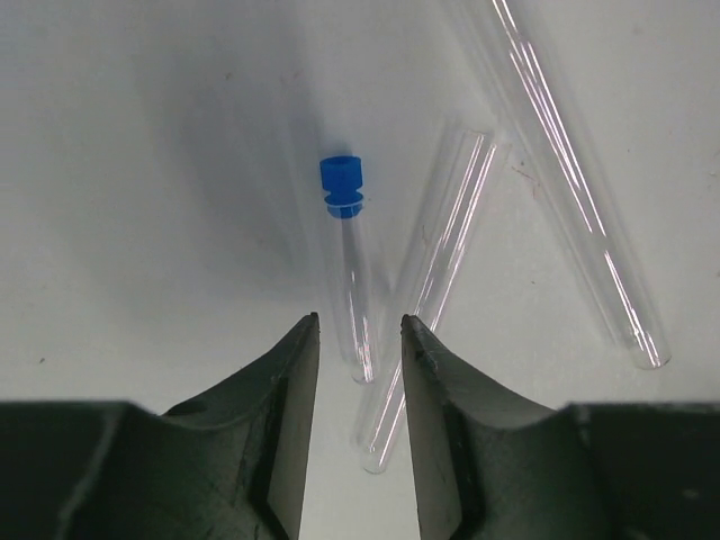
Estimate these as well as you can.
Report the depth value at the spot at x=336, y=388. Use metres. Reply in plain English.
The camera sees the spot at x=336, y=388 at a depth of 0.180 m.
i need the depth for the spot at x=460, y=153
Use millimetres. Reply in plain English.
Looking through the camera, the spot at x=460, y=153 is about 137 mm away.
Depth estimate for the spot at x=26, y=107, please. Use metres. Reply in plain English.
From the viewpoint of this photo, the spot at x=26, y=107 is 0.123 m away.
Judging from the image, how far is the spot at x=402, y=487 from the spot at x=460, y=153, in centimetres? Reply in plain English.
The estimated distance from the spot at x=460, y=153 to the spot at x=402, y=487 is 16.2 cm.
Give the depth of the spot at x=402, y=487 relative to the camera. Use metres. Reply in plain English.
Measured from the camera, the spot at x=402, y=487 is 0.214 m away.
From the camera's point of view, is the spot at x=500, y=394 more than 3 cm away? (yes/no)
yes
